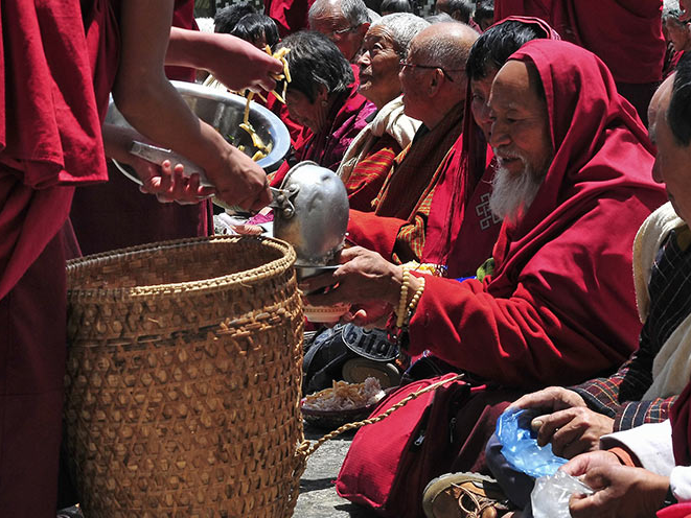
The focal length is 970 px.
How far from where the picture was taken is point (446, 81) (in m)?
4.26

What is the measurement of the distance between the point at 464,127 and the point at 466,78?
13.7 inches

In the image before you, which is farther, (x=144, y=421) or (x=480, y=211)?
(x=480, y=211)

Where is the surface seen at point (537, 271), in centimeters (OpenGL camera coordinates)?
(55, -3, -280)

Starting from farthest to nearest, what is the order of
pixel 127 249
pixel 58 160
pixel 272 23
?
1. pixel 272 23
2. pixel 127 249
3. pixel 58 160

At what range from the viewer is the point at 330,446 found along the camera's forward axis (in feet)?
12.1

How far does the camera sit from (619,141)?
114 inches

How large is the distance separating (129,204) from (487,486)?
155cm

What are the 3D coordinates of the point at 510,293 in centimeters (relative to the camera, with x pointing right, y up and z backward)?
(50, -11, -297)

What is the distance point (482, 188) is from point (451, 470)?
113 cm

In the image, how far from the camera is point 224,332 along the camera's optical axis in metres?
2.06

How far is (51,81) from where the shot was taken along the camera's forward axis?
5.94ft

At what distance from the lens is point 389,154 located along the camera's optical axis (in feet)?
15.4

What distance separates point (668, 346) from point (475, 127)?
157 cm

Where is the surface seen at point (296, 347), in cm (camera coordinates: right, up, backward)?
(-12, -21, -228)

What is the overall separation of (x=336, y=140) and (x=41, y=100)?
378cm

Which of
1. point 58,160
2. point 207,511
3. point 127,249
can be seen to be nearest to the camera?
point 58,160

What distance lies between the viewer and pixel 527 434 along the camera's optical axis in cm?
244

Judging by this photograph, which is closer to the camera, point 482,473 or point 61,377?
point 61,377

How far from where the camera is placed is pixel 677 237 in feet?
7.81

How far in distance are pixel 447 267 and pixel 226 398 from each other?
1.70 m

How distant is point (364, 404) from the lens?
3775 mm

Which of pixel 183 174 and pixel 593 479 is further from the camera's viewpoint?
pixel 183 174
